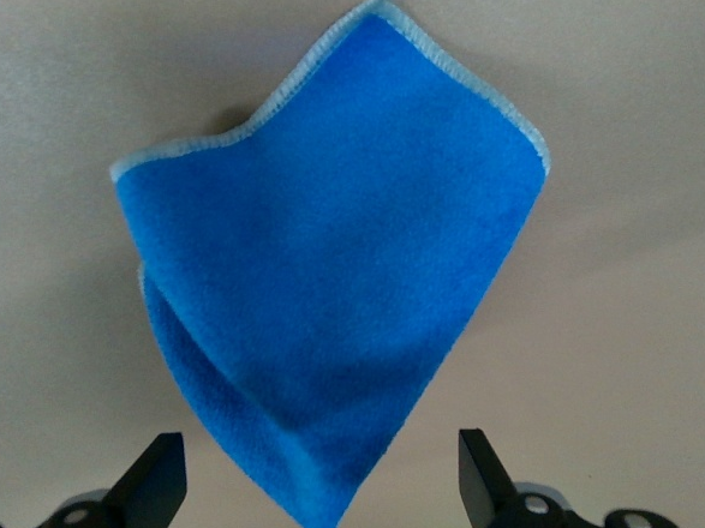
### Give an estimate of the distance between the spot at pixel (x=499, y=376) and the spot at pixel (x=242, y=399). In mm, please. No need to be exact. Answer in JSON.
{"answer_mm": 147}

### Is the spot at pixel (x=242, y=399) farther from the camera than the spot at pixel (x=448, y=460)? Answer in JSON.
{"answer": false}

### Find the distance between the spot at pixel (x=470, y=221) and the spot at pixel (x=239, y=73). In mm, please. No need to be exact. Answer in JSON.
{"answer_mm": 98}

### Checking: how far is the spot at pixel (x=109, y=485) from my camera right now? In mm, please. No need to be exact. Answer in JSON.
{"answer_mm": 294}

### quick check: the spot at pixel (x=470, y=221) or the spot at pixel (x=499, y=376) closer to cam? Answer in JSON.
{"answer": "spot at pixel (x=470, y=221)"}

### What is the direct line distance between the spot at pixel (x=109, y=485) and the spot at pixel (x=448, y=460)? In mm, please. No need to be exact. Answer in JSON.
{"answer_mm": 217}

### Say the depth of the spot at pixel (x=239, y=73). In mm, please. No need to be exact. Answer in JSON.
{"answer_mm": 168}

### So how far away from us is the spot at pixel (x=569, y=435) in this picture? In mm, please. No need to be exact. Answer in JSON.
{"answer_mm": 280}

